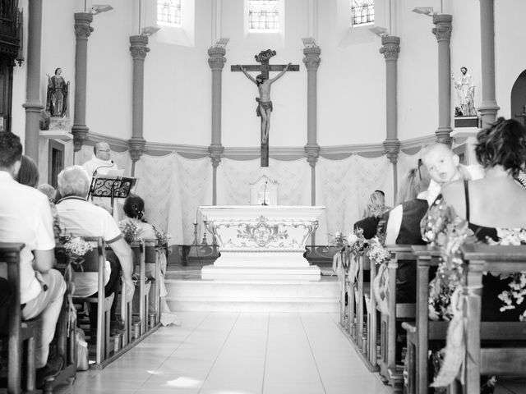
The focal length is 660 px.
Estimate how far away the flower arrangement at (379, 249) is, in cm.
428.1
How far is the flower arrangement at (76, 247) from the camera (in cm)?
391.8
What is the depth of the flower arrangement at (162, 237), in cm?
692.6
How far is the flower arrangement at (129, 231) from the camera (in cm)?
573.0
